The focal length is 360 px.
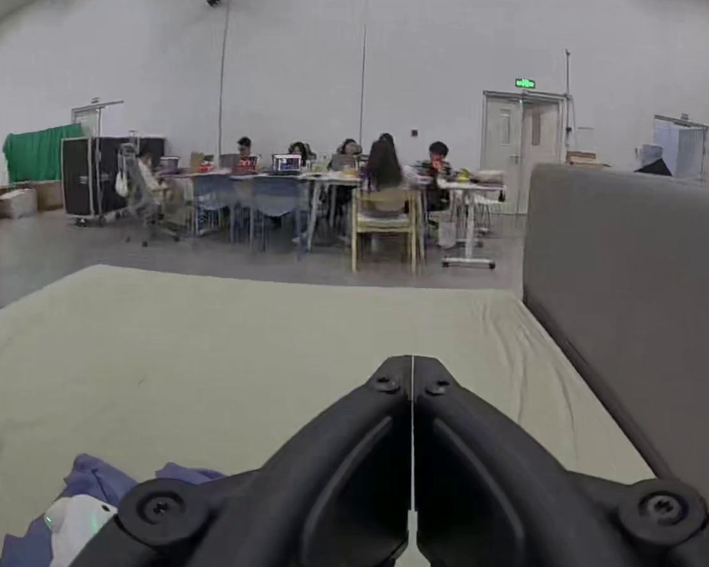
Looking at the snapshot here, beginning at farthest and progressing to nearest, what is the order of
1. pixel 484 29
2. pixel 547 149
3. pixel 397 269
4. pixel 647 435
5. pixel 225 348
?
pixel 547 149 > pixel 484 29 > pixel 397 269 > pixel 225 348 > pixel 647 435

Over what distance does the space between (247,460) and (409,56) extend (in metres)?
6.115

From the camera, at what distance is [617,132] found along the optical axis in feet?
16.576

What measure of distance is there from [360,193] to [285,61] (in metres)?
4.054

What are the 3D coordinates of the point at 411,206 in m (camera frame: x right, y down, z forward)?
(0.495, -0.672, 3.111)

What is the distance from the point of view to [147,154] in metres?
3.613

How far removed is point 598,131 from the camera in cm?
510.5

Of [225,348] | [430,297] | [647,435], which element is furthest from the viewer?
[430,297]

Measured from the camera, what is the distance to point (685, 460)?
0.390 m

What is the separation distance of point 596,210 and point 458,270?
8.130ft

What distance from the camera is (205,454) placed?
62.4 centimetres

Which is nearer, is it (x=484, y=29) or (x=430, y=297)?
(x=430, y=297)

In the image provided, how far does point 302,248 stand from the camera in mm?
3824

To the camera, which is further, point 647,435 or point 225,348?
point 225,348

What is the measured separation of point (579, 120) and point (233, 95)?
6274 millimetres

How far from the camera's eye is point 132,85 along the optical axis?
5.739 metres

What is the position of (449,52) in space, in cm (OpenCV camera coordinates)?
(149.4, -380.0, 498.7)

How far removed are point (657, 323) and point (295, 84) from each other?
20.430 feet

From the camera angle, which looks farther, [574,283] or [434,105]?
[434,105]

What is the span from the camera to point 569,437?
2.006ft

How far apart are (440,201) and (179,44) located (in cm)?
575.3

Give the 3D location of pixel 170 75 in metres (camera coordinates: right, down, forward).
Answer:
(-3.684, -3.686, 5.610)

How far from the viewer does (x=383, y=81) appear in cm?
529.1
